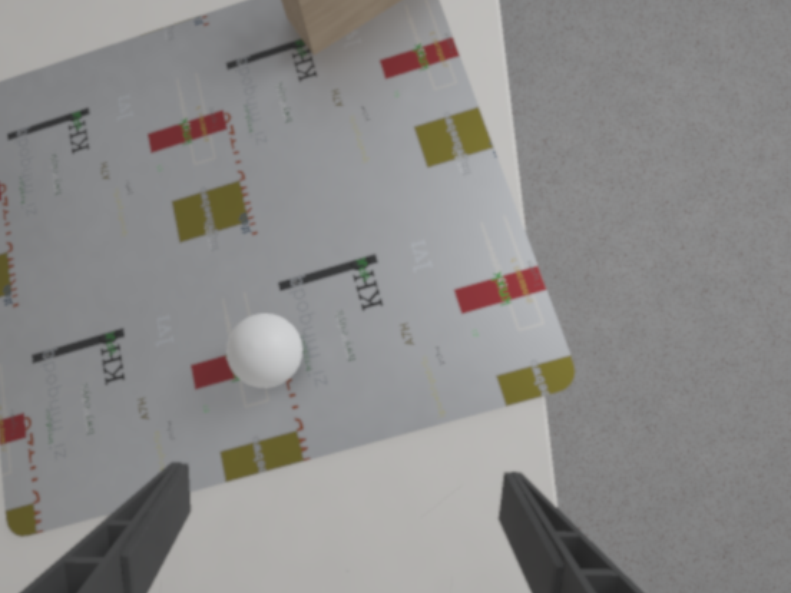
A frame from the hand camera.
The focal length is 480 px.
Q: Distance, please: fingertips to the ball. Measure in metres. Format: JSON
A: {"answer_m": 0.123}
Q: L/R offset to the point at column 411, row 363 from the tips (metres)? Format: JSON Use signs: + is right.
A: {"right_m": 0.037}
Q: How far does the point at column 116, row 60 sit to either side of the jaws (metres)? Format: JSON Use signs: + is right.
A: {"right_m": -0.175}
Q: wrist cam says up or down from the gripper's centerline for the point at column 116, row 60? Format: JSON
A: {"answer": "up"}
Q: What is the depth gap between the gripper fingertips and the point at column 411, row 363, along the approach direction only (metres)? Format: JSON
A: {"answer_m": 0.141}
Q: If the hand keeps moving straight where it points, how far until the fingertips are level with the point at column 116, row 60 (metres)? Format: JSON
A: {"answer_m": 0.264}
